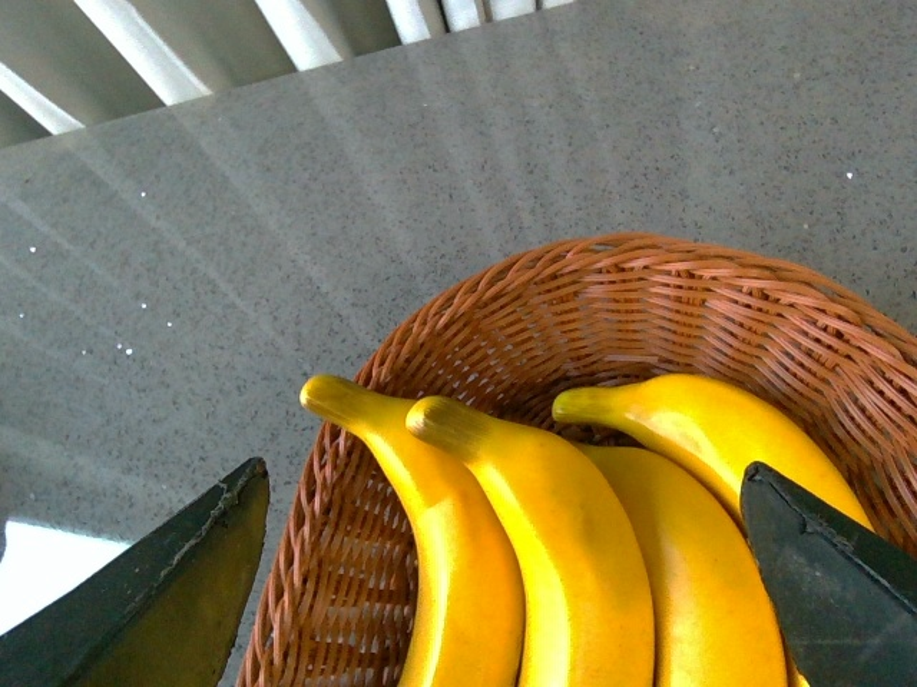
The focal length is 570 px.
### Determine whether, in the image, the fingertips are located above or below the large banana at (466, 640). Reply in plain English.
In the image, the fingertips are above the large banana at (466, 640).

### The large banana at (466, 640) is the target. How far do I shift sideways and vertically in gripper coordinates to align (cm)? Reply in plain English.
Aligning the claw with the large banana at (466, 640) in the gripper's frame takes 0.5 cm to the left and 10.9 cm down.

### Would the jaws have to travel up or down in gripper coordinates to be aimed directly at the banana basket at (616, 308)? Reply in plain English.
For pointing at the banana basket at (616, 308), the required vertical shift in the gripper frame is down.

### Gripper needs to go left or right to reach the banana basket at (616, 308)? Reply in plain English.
In the photo, the banana basket at (616, 308) is found to the right of the gripper.

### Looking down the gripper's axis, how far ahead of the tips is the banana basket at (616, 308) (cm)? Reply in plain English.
The fingertips would draw even with the banana basket at (616, 308) after a forward move of 14.0 cm.

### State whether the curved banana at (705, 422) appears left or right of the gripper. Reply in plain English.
To line up with the curved banana at (705, 422), the gripper must shift right.

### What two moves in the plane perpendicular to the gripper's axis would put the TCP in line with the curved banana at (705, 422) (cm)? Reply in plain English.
Aligning the claw with the curved banana at (705, 422) in gripper coordinates takes 8.0 cm to the right and 5.4 cm down.

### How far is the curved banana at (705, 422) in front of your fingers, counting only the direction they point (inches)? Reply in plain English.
Along the gripper's pointing direction, the curved banana at (705, 422) lies ahead of the fingertips by 3.4 in.

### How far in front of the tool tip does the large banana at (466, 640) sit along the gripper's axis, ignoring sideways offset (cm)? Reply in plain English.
The axial distance from the jaws to the large banana at (466, 640) is 4.0 cm.

